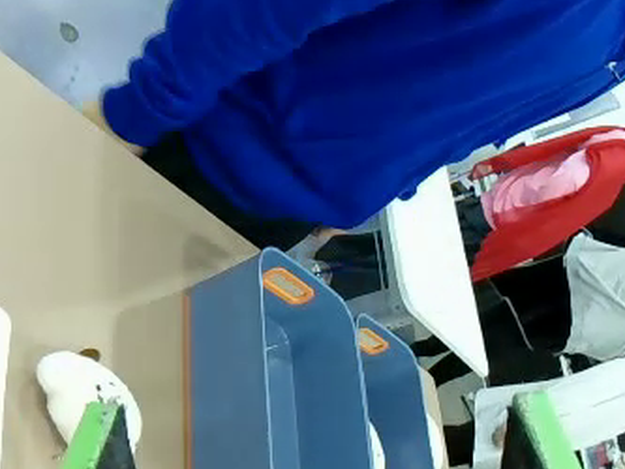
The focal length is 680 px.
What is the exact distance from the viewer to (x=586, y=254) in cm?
285.3

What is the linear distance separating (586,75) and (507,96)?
0.320ft

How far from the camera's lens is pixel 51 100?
57.4 centimetres

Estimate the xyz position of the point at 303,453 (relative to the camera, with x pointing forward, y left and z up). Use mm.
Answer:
(736, 11, -245)

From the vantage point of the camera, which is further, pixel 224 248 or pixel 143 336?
pixel 224 248

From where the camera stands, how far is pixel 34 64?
67.82 inches

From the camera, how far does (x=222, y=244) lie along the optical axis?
75.7 cm

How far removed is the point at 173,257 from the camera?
2.183 ft

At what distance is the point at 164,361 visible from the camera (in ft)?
1.969

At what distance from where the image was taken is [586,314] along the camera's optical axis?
2934 millimetres

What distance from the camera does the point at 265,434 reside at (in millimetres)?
537

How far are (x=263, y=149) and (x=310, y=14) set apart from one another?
0.223m

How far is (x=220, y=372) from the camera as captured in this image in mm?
596

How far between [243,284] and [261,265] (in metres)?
0.057

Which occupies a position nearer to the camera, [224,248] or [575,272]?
[224,248]

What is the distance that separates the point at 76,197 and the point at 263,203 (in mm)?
293

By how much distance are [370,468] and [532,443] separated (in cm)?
60.1

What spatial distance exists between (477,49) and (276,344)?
1.299 feet

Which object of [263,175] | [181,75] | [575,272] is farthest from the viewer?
[575,272]

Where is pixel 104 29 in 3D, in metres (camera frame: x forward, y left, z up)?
(2.045, 0.668, 0.657)

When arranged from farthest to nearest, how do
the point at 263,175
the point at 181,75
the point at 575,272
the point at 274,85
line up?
1. the point at 575,272
2. the point at 263,175
3. the point at 274,85
4. the point at 181,75

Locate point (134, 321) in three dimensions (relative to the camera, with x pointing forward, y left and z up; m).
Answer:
(0.585, 0.158, -0.077)

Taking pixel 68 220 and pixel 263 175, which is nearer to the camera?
pixel 68 220
